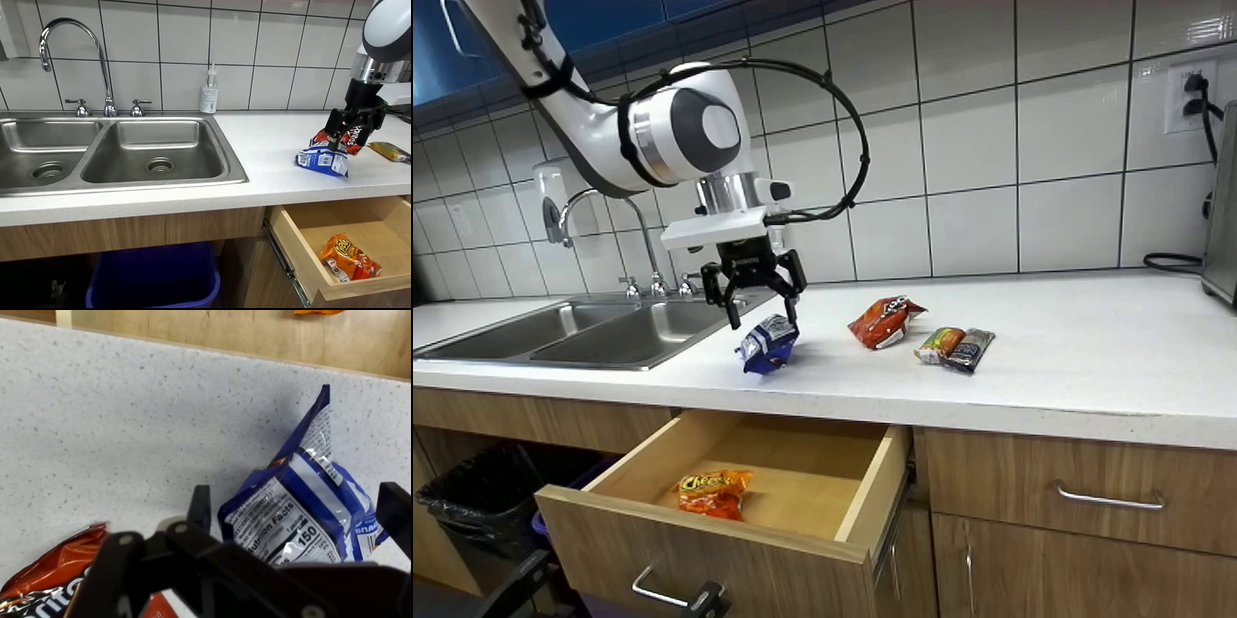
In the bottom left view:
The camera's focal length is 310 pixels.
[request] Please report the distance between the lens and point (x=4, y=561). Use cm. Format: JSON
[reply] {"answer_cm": 30.4}
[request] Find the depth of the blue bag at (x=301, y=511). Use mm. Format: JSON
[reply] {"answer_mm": 169}
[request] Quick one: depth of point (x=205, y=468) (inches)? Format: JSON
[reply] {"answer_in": 9.5}
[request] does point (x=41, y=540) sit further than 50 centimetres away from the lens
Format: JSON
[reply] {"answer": false}
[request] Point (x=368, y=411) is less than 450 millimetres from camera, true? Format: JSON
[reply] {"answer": true}
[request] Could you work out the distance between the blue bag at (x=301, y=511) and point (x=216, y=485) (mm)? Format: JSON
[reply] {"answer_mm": 90}
